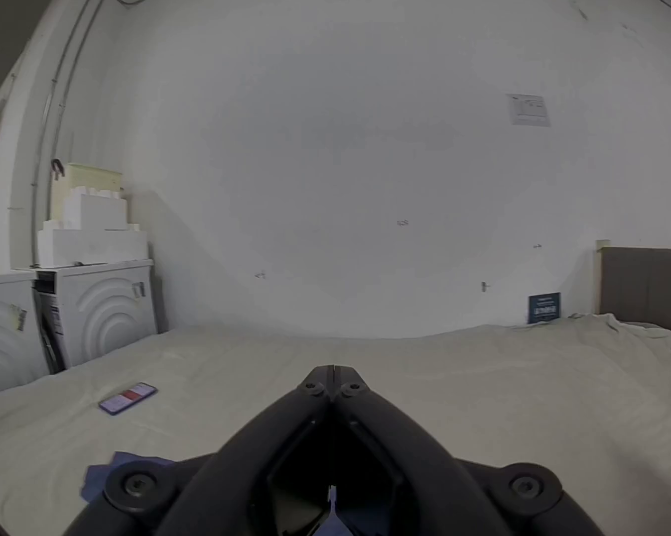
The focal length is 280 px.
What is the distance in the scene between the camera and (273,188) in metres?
1.218

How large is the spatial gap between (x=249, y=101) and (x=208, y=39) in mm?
632

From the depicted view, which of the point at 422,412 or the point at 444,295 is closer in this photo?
the point at 422,412

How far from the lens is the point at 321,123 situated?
115.0 cm

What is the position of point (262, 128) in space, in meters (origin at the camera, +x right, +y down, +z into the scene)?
(-0.349, -0.657, 1.199)

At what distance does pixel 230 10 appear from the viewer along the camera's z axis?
115.7 cm

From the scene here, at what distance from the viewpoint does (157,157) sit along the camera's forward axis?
132.6 cm

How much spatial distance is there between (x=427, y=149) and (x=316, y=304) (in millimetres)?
827

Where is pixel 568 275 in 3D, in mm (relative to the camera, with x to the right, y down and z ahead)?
(1073, 60, 1018)

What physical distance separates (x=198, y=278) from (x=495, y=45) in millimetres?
1942

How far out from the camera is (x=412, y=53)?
1.040 m

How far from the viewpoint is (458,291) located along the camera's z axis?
3.675 ft

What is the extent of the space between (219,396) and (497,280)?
1118mm

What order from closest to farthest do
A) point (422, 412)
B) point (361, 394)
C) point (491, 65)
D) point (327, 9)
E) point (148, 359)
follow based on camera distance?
point (361, 394) → point (422, 412) → point (148, 359) → point (491, 65) → point (327, 9)

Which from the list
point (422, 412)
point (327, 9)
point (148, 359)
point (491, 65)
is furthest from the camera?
point (327, 9)

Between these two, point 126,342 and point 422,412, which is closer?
point 422,412

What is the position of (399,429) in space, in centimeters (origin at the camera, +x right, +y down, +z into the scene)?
(1.8, 4.6, 7.1)

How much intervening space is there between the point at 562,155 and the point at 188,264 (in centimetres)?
193.5

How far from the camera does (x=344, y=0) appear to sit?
41.39 inches

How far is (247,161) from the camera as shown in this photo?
1.228 m

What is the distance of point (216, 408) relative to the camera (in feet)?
1.933

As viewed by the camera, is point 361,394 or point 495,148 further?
point 495,148

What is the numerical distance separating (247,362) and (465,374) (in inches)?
26.48
